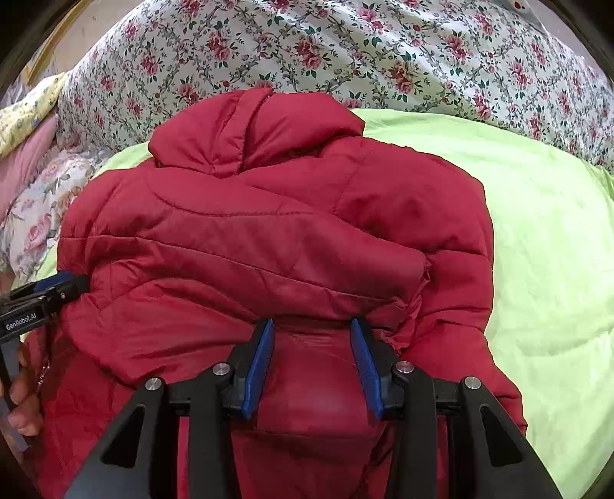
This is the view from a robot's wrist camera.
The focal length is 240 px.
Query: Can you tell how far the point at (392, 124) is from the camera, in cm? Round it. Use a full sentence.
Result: The point at (392, 124) is at a depth of 28 cm.
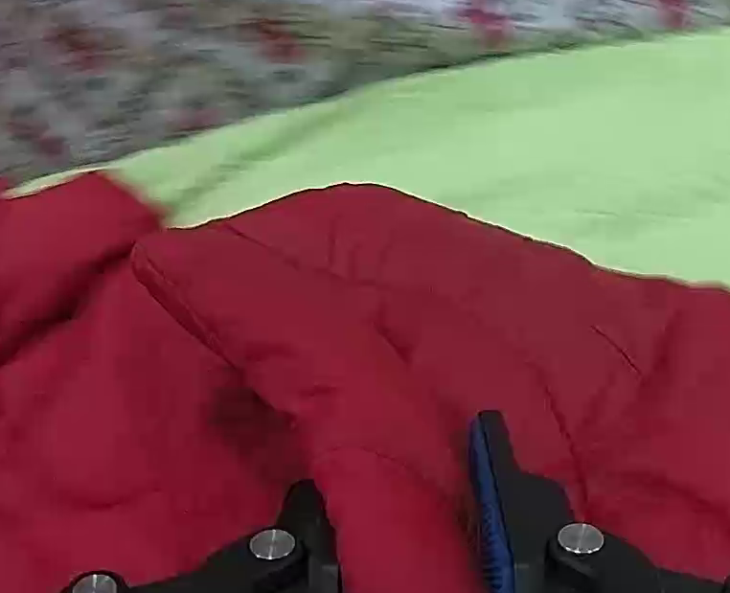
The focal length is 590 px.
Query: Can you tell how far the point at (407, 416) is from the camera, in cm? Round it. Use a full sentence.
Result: The point at (407, 416) is at a depth of 11 cm.
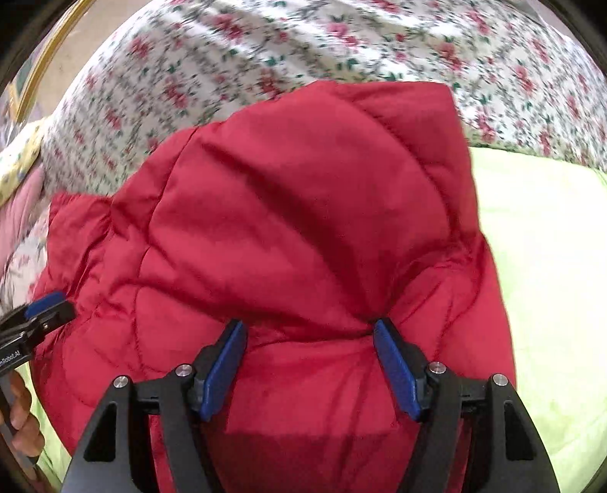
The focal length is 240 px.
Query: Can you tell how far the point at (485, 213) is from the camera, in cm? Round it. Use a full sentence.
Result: The point at (485, 213) is at a depth of 19 cm.
